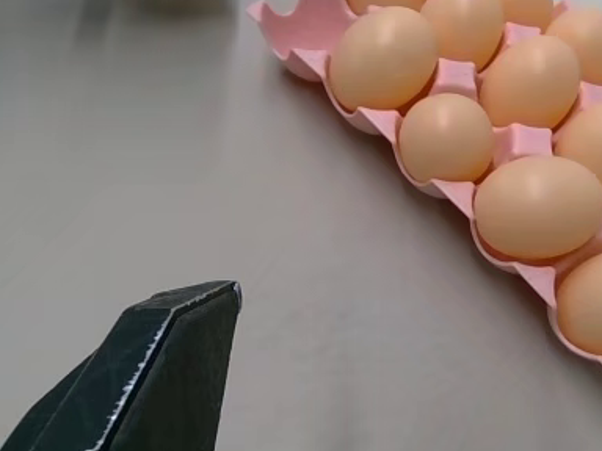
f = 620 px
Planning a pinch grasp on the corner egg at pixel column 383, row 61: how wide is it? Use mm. approx. 45 mm
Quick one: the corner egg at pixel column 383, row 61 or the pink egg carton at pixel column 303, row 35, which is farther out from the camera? the pink egg carton
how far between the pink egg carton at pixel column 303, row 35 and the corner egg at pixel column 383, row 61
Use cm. approx. 7.2 cm
